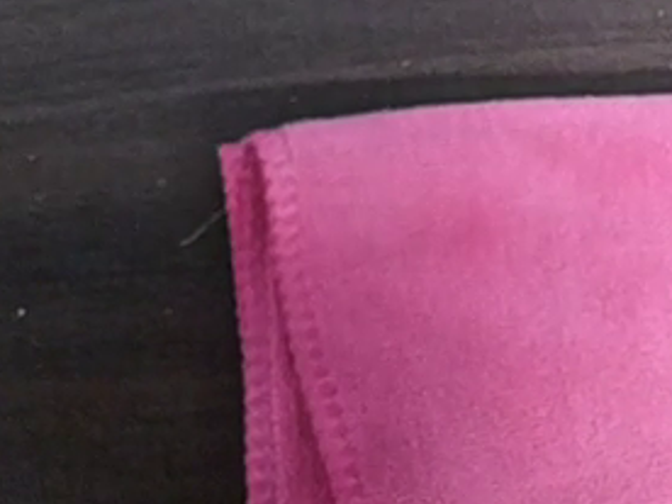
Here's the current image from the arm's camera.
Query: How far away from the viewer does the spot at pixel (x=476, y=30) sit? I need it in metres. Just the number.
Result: 0.187
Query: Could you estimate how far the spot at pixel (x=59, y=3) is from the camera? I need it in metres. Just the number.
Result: 0.181
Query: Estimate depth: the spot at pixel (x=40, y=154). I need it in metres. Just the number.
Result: 0.171
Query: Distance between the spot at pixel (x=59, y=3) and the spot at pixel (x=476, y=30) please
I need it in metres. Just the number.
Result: 0.100
